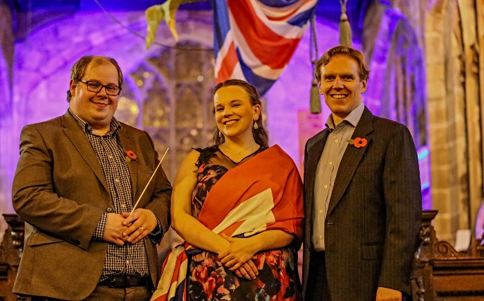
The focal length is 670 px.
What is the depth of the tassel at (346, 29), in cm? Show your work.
Edge pixels: (345, 12), (345, 46)
Physical size ≈ 28.9 cm
Size in pixels = 46 − 12 = 34 px
Distance = focal length × physical size / size in pixels = 670 × 28.9 / 34 = 569.5 cm
